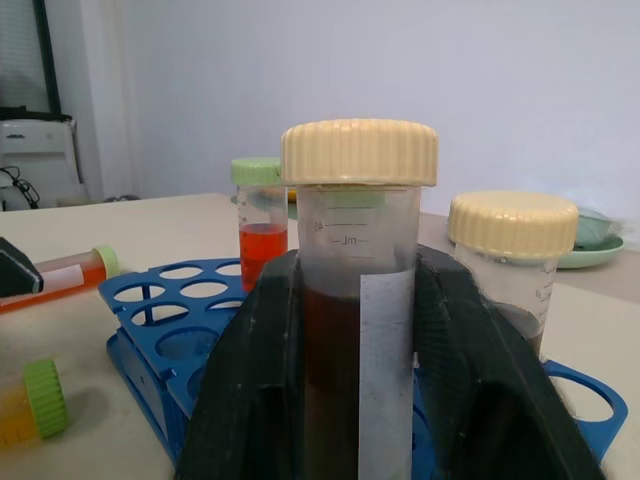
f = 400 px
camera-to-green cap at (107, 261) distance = 350 mm
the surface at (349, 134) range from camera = 70 mm
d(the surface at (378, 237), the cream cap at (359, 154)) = 16 mm
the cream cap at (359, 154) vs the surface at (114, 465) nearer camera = the cream cap at (359, 154)
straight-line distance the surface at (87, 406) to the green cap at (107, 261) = 180 mm
